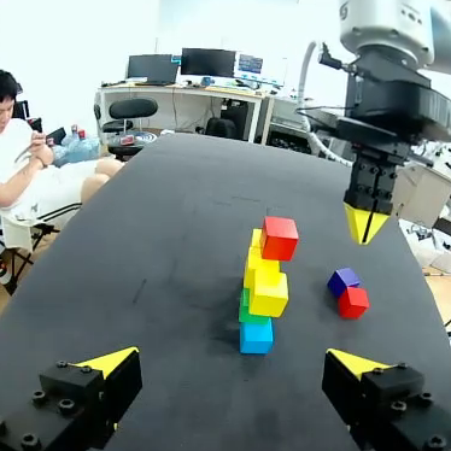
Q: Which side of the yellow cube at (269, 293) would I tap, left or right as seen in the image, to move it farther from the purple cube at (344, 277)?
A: right
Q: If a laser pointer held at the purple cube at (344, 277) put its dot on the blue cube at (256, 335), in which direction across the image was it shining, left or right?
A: left
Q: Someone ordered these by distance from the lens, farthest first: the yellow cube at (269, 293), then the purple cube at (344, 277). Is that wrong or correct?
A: wrong
